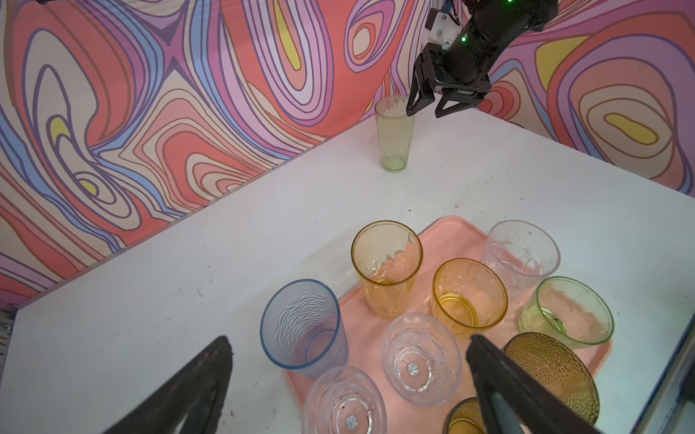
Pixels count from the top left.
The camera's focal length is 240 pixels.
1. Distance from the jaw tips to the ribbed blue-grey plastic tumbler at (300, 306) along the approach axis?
I'd say 154 mm.
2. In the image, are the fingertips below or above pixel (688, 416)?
In the image, the fingertips are above pixel (688, 416).
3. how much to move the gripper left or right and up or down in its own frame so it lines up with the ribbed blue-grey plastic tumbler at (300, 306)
It's 59 mm left and 141 mm down in the gripper's frame.
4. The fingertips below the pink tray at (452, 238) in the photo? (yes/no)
Yes.
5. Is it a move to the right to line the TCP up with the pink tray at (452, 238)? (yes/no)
Yes.
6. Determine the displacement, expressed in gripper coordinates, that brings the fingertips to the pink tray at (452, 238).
In the tool frame, the offset from the fingertips to the pink tray at (452, 238) is 187 mm right, 150 mm down and 311 mm forward.
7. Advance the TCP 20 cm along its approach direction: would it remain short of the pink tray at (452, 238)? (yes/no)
Yes.
